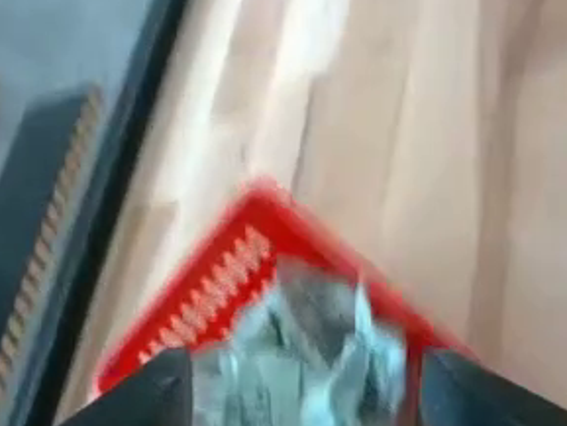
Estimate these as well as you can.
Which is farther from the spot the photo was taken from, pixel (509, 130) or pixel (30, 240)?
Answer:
pixel (30, 240)
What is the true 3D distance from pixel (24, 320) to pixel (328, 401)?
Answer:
190.5 centimetres
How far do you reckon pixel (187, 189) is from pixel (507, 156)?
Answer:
18.1 centimetres
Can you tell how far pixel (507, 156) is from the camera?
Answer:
26.6 centimetres
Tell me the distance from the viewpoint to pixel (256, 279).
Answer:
27.3 centimetres
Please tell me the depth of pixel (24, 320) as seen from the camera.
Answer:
189.2 centimetres
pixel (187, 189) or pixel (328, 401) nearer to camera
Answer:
pixel (328, 401)
